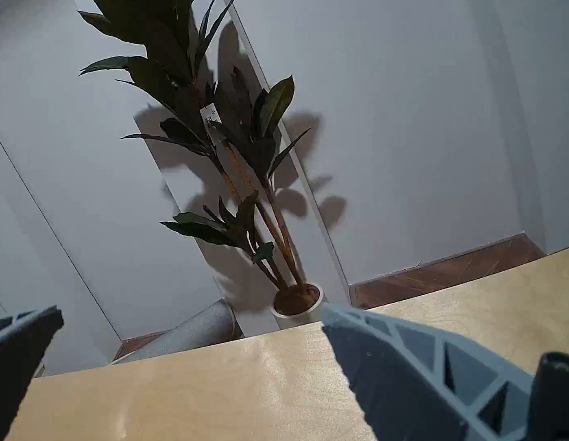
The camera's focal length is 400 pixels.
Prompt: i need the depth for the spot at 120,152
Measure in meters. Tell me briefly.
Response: 1.7 meters.

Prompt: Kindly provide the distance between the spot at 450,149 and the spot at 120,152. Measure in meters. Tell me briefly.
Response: About 1.4 meters apart.

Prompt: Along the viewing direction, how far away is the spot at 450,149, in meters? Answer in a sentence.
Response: It's roughly 1.6 meters from the lens.

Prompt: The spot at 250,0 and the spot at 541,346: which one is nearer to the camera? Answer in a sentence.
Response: The spot at 541,346 is nearer.

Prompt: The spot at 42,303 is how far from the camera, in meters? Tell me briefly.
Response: Maybe 1.9 meters.

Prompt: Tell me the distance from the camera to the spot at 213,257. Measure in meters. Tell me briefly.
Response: Roughly 1.7 meters.

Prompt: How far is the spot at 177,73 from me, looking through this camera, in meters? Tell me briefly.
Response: Looks like 1.1 meters.

